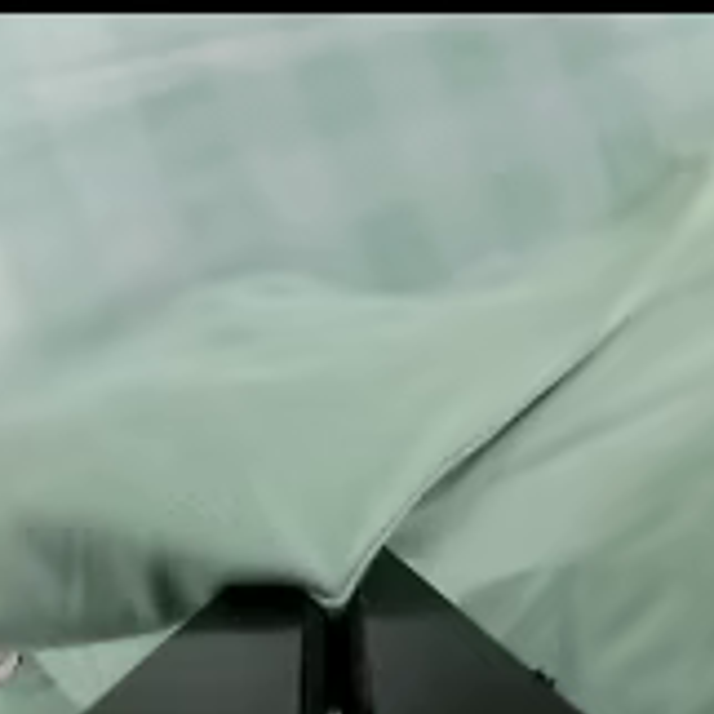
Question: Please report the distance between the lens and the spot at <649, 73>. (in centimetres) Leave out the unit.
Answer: 60.3

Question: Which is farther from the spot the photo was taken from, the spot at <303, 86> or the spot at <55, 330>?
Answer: spot at <303, 86>

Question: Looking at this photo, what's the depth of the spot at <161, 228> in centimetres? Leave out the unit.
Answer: 46.0

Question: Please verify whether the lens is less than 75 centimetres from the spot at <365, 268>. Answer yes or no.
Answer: yes

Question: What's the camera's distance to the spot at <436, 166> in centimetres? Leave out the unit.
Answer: 52.8

